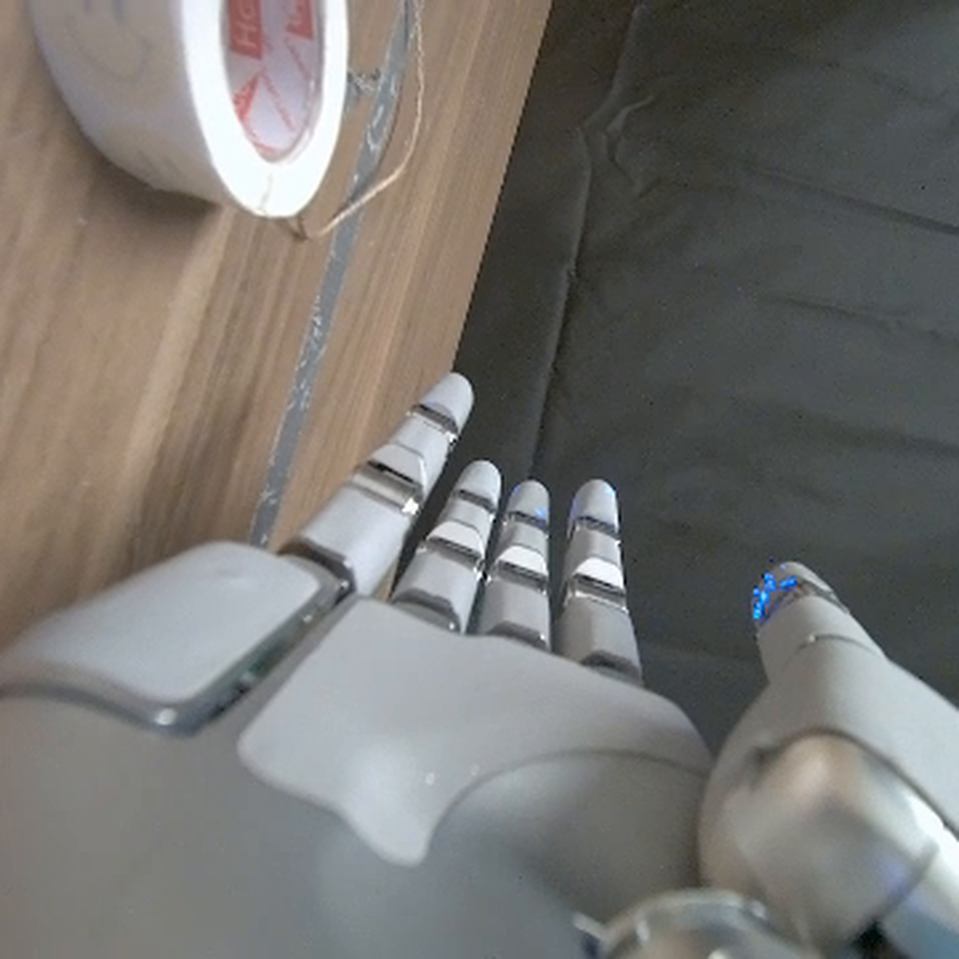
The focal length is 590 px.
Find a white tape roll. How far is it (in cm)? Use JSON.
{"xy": [201, 81], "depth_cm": 11.0}
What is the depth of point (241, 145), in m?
0.125
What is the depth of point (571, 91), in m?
0.519
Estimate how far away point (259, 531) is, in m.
0.236
